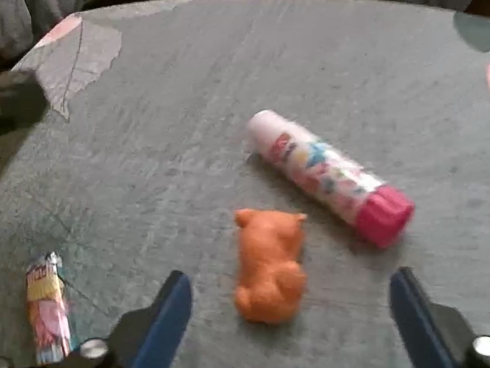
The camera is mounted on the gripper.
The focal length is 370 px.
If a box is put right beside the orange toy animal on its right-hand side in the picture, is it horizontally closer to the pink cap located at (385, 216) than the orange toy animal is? Yes.
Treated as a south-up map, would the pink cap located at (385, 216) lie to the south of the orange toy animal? Yes.
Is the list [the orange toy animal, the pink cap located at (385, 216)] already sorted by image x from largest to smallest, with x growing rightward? No.
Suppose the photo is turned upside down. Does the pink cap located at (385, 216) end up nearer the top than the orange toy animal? No.
